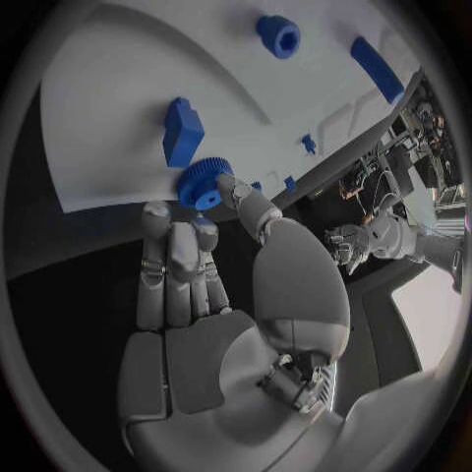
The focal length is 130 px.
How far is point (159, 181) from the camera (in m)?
0.105
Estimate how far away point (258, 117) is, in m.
0.091
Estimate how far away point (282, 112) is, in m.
0.080
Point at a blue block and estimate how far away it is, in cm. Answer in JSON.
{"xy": [184, 130], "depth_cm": 4.8}
